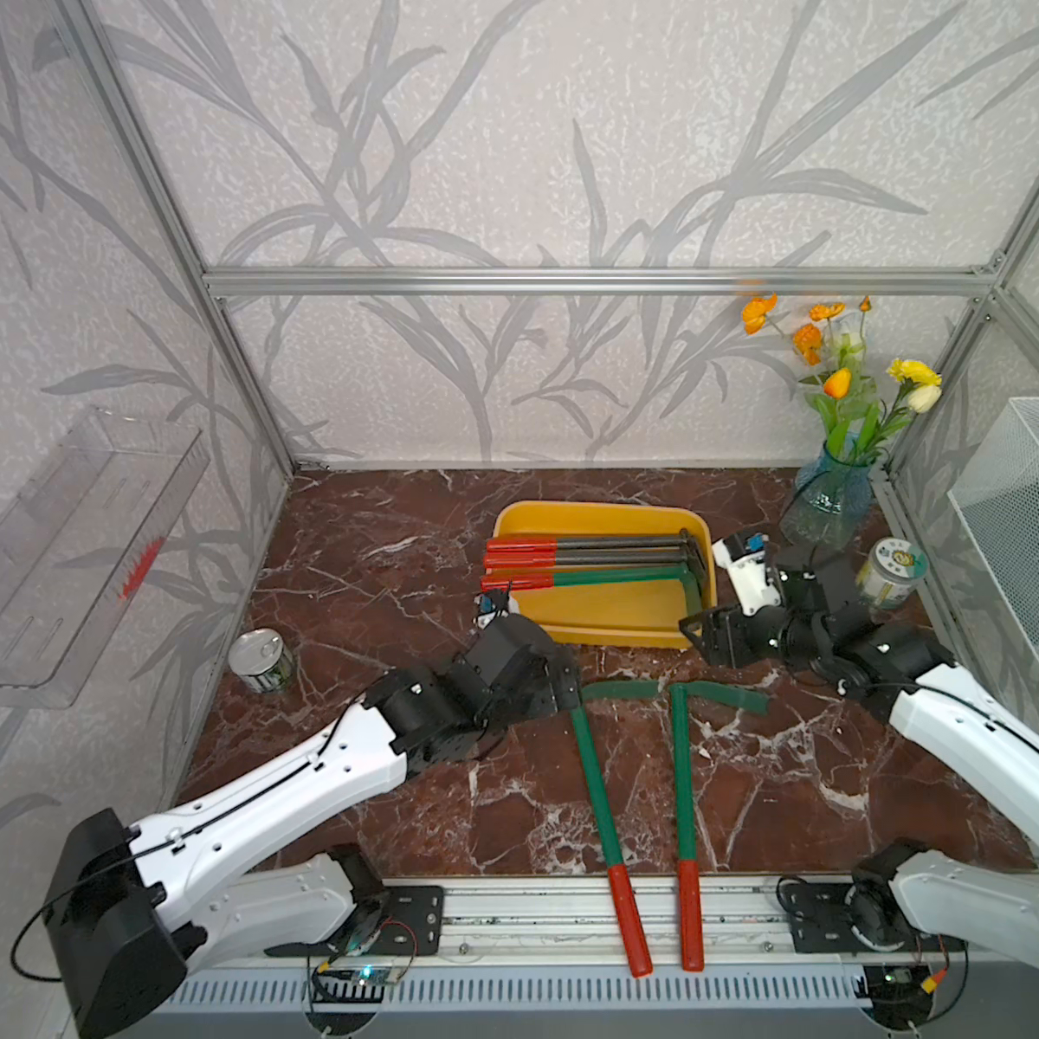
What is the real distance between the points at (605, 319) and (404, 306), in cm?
32.4
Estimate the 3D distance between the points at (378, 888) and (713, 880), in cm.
40.0
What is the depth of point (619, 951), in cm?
73.5
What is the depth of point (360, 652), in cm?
98.6
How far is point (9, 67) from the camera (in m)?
0.656
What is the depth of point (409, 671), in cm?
55.3
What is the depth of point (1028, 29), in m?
0.748
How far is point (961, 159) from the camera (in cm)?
85.3
